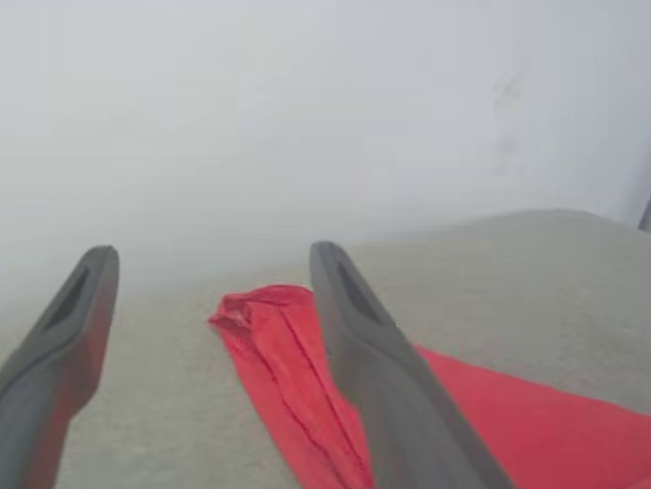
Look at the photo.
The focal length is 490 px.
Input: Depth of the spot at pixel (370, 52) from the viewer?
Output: About 24.3 in.
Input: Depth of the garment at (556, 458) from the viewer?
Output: About 11.6 in.
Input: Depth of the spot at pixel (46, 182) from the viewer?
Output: About 18.4 in.
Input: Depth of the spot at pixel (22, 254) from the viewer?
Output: About 19.2 in.
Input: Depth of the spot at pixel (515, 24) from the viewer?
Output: About 28.7 in.
